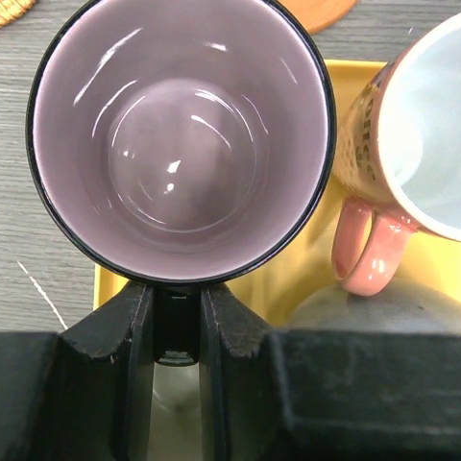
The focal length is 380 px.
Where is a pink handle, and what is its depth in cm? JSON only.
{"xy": [364, 271], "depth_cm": 13.3}
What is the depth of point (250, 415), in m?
0.05
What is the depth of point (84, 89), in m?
0.12
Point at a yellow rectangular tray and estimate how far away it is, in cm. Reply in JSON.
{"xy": [449, 266], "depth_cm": 19.7}
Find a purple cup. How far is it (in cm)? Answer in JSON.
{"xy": [181, 117], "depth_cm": 13.9}
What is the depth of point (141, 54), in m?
0.12
